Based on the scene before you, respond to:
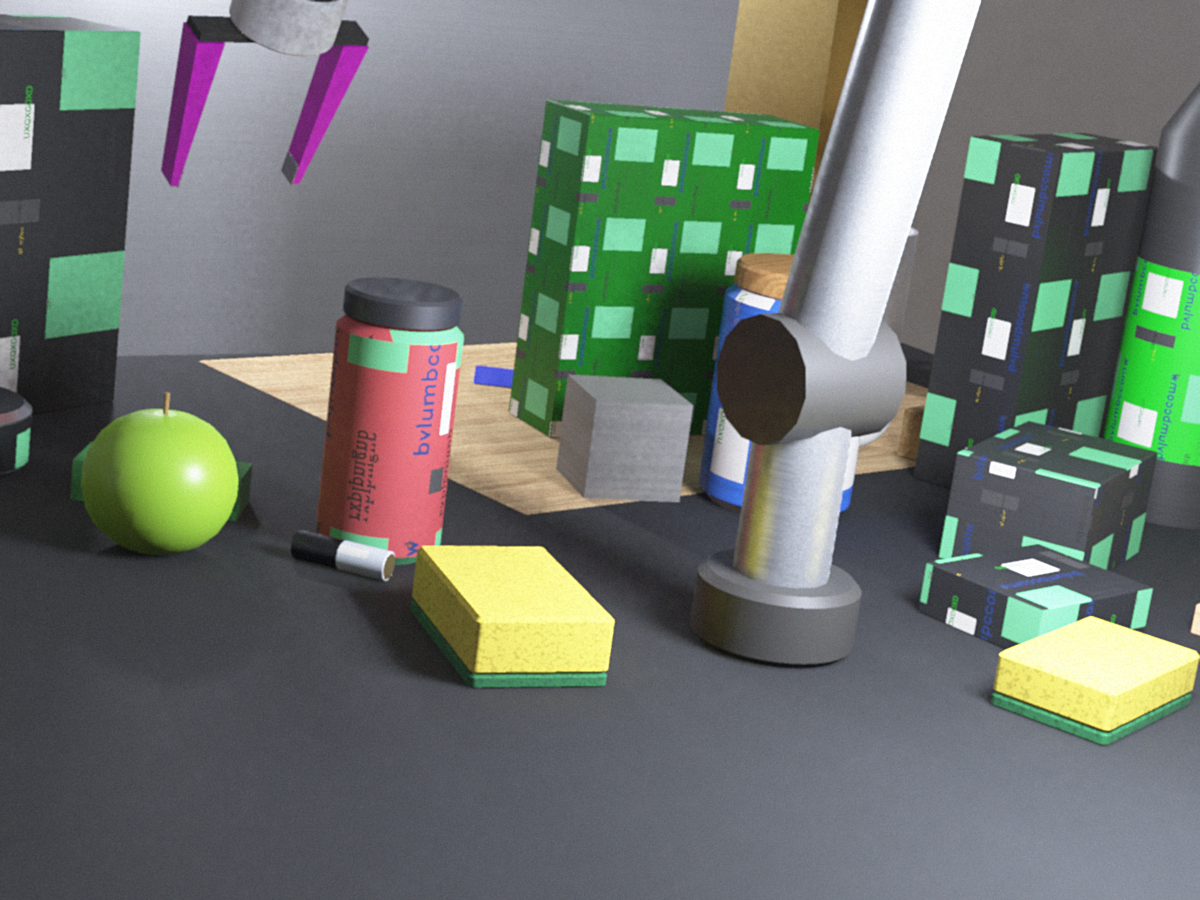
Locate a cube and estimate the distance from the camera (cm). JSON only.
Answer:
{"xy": [623, 438], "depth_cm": 125.2}

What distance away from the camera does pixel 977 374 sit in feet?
4.449

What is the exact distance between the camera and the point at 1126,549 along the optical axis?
49.92 inches

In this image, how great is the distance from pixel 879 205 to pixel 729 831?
0.956ft

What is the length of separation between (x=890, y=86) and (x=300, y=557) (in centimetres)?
36.5

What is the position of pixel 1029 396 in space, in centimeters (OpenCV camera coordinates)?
(26.1, -3.3, 135.4)

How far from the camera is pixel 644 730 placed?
0.931m

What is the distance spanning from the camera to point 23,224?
1234 mm

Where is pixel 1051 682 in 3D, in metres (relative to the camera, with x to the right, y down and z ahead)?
(0.201, 0.104, 0.993)

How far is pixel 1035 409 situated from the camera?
1365 mm

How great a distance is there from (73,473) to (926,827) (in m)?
0.492

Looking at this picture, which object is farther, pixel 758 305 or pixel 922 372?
pixel 922 372

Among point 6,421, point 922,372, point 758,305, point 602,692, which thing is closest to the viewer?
point 602,692

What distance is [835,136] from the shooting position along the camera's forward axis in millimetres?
976

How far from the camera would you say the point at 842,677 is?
1.025 metres

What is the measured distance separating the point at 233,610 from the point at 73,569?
84 mm

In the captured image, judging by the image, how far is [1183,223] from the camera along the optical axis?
1326 millimetres

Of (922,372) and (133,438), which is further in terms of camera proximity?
(922,372)
